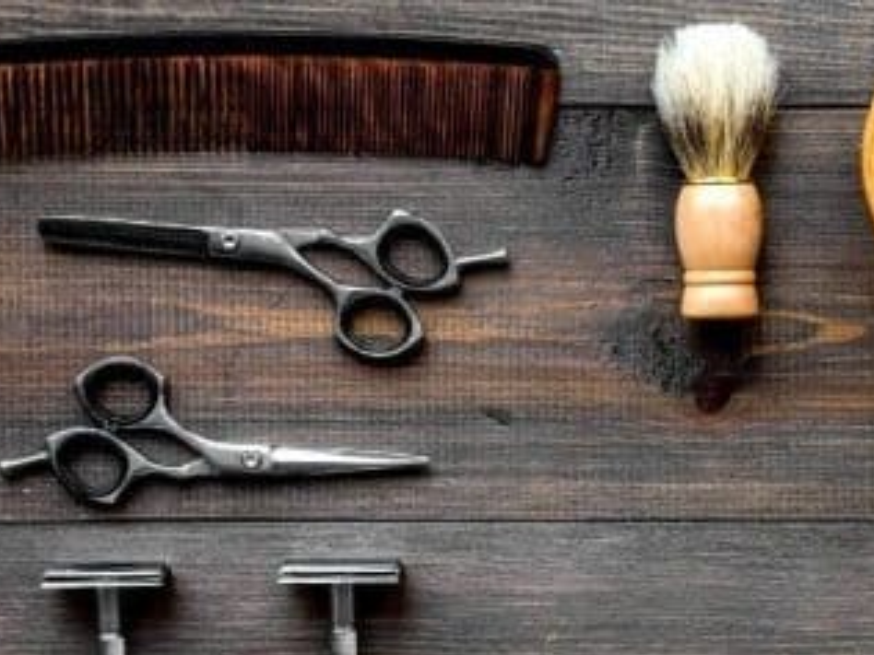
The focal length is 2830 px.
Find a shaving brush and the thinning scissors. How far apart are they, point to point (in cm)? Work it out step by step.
Shaving brush: at (717, 158), depth ≈ 96.1 cm
Thinning scissors: at (286, 250), depth ≈ 98.1 cm
Gap across the image ≈ 15.3 cm
Depth gap = 98.1 - 96.1 = 2.0 cm
Straight-line distance = √(gap across the image² + depth gap²) = √(15.3² + 2.0²) = 15.4 cm
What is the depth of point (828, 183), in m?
0.988
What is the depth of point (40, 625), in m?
0.995
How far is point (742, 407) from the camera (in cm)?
99.2
